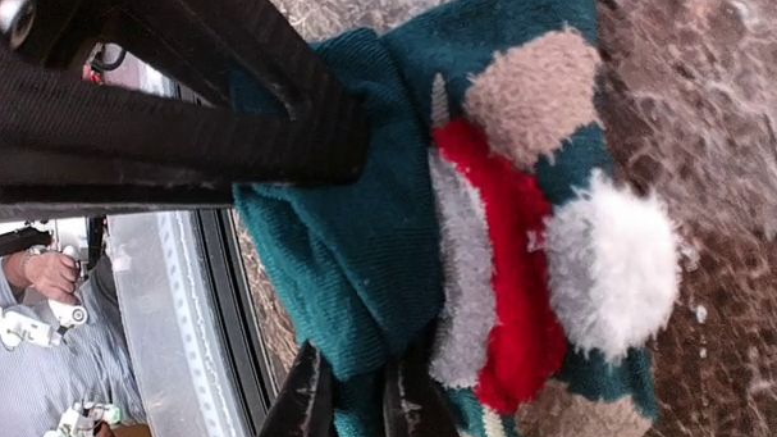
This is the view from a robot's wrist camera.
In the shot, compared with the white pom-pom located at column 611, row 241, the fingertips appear lower.
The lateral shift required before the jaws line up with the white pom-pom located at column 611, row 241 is 3.8 cm to the right.
